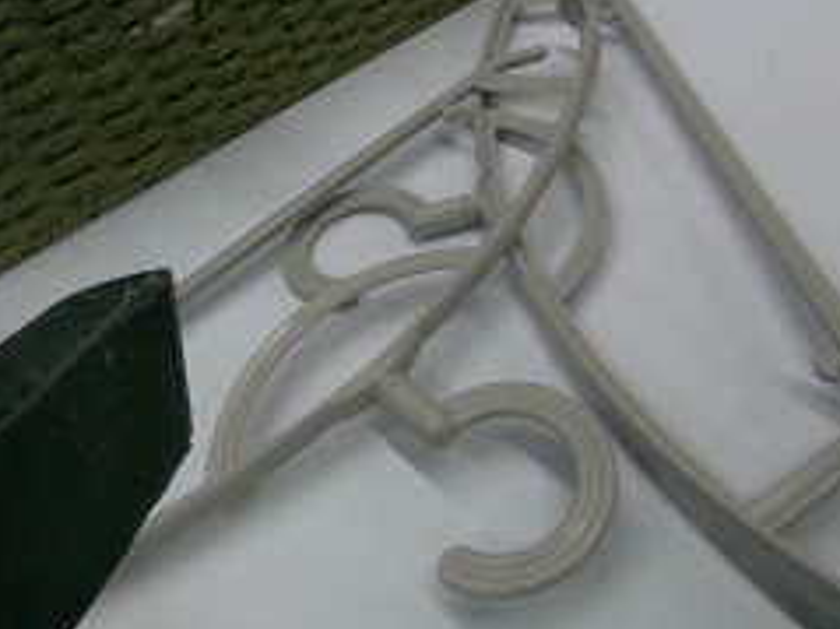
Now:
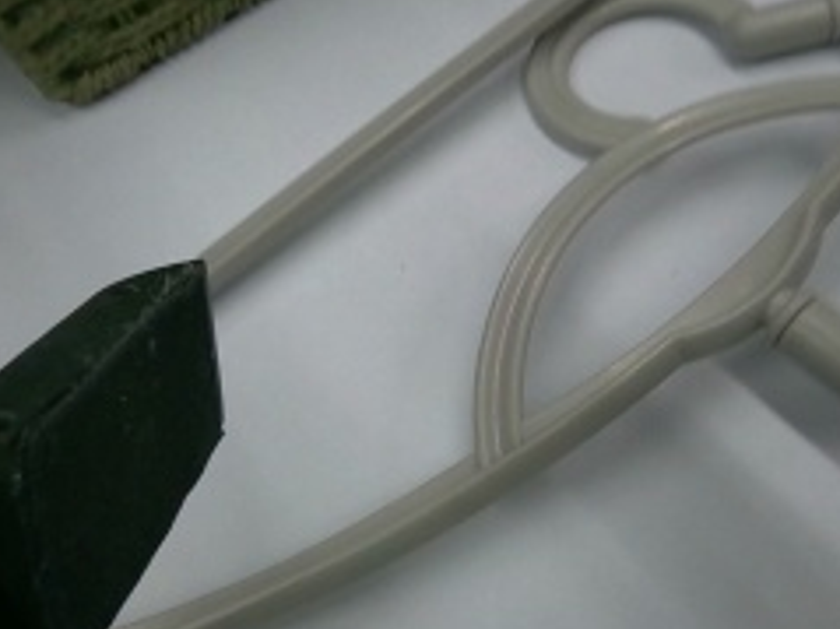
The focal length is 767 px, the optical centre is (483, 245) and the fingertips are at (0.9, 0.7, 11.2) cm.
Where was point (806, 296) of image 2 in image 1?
[401, 376]
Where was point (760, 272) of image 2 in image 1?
[383, 363]
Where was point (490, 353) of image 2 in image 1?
[222, 424]
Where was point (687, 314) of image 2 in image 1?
[338, 391]
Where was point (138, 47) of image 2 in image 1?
[21, 241]
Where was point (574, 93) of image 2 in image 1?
[311, 262]
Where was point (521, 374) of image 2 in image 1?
[240, 435]
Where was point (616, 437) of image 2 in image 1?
[298, 474]
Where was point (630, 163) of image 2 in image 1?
[328, 302]
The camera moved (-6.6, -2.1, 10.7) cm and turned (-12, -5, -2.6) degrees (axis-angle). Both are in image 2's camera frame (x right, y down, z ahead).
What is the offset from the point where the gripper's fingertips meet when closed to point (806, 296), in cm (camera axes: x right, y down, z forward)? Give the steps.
In image 1: (401, 376)
Lens distortion: small
With the camera's turn undone = (401, 376) rotated by (12, 5, 2.6) degrees = (467, 212)
Disparity in x = 467 - 806 = -339 px
Pixels from centre = 467 - 483 = -16 px
Depth = (focal length * move right - pixels from centre * move ahead) / disparity = (767 * (-6.6) - (-16) * 10.7) / (-339) = (-5062.2 - (-171.2)) / (-339) = -4891 / (-339) = 14.4 cm
Right of the camera = (x - centre x) * depth / focal length = (806 - 483) * 14.4 / 767 = 6.1 cm
Down from the camera = (y - centre y) * depth / focal length = (296 - 245) * 14.4 / 767 = 1.0 cm
From the fingertips = (right, down, depth) - fingertips = (6.1, 1.0, 14.4) - (0.9, 0.7, 11.2) = (5.2, 0.3, 3.2) cm
Between the fingers? no
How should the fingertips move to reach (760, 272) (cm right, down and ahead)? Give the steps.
In image 1: (383, 363)
Lens distortion: small
With the camera's turn undone = (383, 363) rotated by (12, 5, 2.6) degrees = (450, 198)
Disparity in x = 450 - 760 = -310 px
Pixels from centre = 450 - 483 = -33 px
Depth = (focal length * move right - pixels from centre * move ahead) / disparity = (767 * (-6.6) - (-33) * 10.7) / (-310) = (-5062.2 - (-353.1)) / (-310) = -4709.1 / (-310) = 15.2 cm
Right of the camera = (x - centre x) * depth / focal length = (760 - 483) * 15.2 / 767 = 5.5 cm
Down from the camera = (y - centre y) * depth / focal length = (272 - 245) * 15.2 / 767 = 0.5 cm
From the fingertips = (right, down, depth) - fingertips = (5.5, 0.5, 15.2) - (0.9, 0.7, 11.2) = (4.6, -0.2, 4.0) cm
Between the fingers? no
